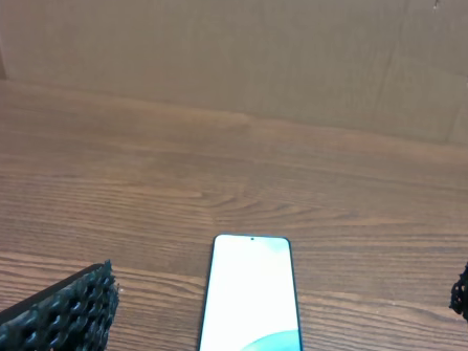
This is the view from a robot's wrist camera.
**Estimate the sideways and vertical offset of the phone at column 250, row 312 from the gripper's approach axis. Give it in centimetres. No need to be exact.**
2 cm left, 15 cm down

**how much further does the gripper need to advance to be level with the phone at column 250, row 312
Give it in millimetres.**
114 mm

